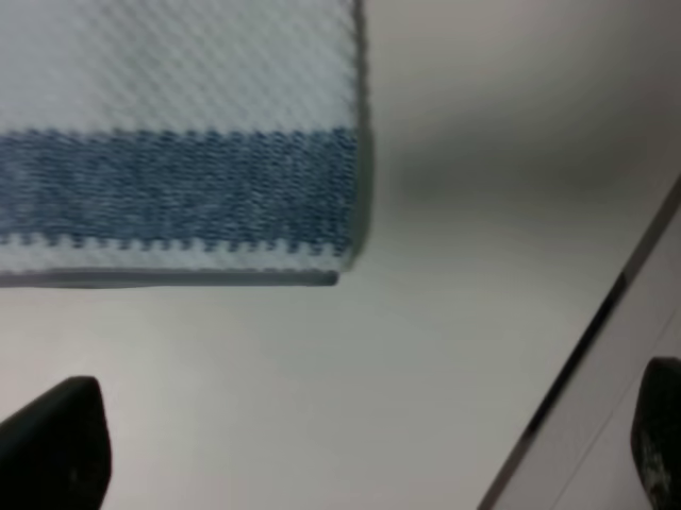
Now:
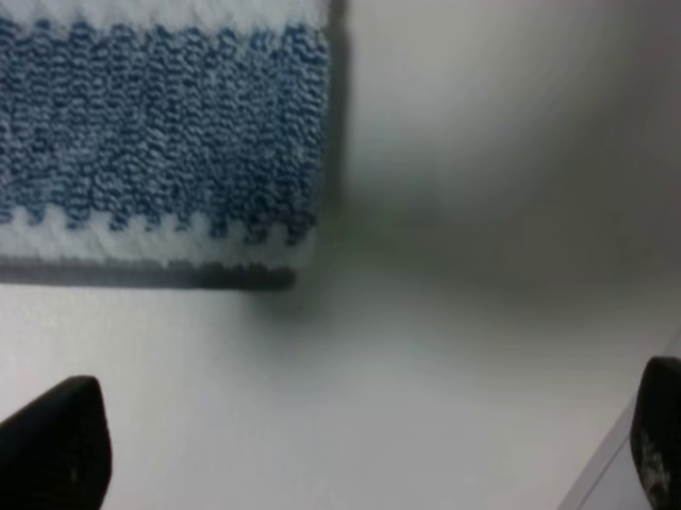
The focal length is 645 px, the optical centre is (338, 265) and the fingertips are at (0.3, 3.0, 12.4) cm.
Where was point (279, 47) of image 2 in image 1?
[328, 140]
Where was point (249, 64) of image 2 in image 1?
[311, 151]
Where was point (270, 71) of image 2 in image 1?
[323, 155]
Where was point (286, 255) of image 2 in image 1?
[333, 262]
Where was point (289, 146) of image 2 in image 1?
[335, 197]
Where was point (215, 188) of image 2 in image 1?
[290, 224]
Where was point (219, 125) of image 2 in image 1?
[292, 187]
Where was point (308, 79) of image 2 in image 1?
[346, 158]
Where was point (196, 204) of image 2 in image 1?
[279, 234]
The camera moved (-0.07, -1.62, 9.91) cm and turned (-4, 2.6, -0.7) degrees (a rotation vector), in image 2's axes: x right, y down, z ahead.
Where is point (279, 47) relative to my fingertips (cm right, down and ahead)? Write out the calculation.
Match in image 1: (328, 140)
Lens distortion: small
Without the rotation = (328, 140) rotated by (4, -2.6, 0.7) degrees = (300, 92)
Parallax in y = 92 − 47 = 45 px
Pixels from centre = 92 − 265 = -173 px
Depth = (focal length × move down − pixels from centre × move ahead) ÷ parallax = (645 × (-1.62) − (-173) × 9.91) ÷ 45 = (-1044.9 − (-1714.43)) ÷ 45 = 669.53 ÷ 45 = 14.9 cm
Right of the camera = (x − centre x) × depth ÷ focal length = (279 − 338) × 14.9 ÷ 645 = -1.4 cm
Down from the camera = (y − centre y) × depth ÷ focal length = (47 − 265) × 14.9 ÷ 645 = -5.0 cm
Offset = (right, down, depth) − fingertips = (-1.4, -5.0, 14.9) − (0.3, 3.0, 12.4) = (-1.7, -8.0, 2.5) cm
If I closed now, would that point be between the fingertips? no
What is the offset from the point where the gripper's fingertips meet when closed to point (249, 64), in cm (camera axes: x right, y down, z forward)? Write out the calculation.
Match in image 1: (311, 151)
Lens distortion: small
Without the rotation = (311, 151) rotated by (4, -2.6, 0.7) degrees = (283, 103)
Parallax in y = 103 − 64 = 39 px
Pixels from centre = 103 − 265 = -162 px
Depth = (focal length × move down − pixels from centre × move ahead) ÷ parallax = (645 × (-1.62) − (-162) × 9.91) ÷ 39 = (-1044.9 − (-1605.42)) ÷ 39 = 560.52 ÷ 39 = 14.4 cm
Right of the camera = (x − centre x) × depth ÷ focal length = (249 − 338) × 14.4 ÷ 645 = -2.0 cm
Down from the camera = (y − centre y) × depth ÷ focal length = (64 − 265) × 14.4 ÷ 645 = -4.5 cm
Offset = (right, down, depth) − fingertips = (-2.0, -4.5, 14.4) − (0.3, 3.0, 12.4) = (-2.3, -7.5, 2.0) cm
If I closed now, would that point be between the fingertips? no
